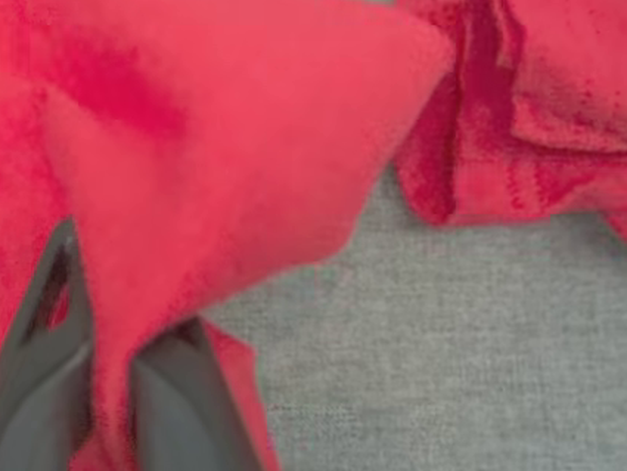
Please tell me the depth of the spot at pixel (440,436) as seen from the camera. 195 mm
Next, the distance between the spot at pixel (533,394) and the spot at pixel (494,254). 34 mm
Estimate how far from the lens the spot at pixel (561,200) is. 177 mm
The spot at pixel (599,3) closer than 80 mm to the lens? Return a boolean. false
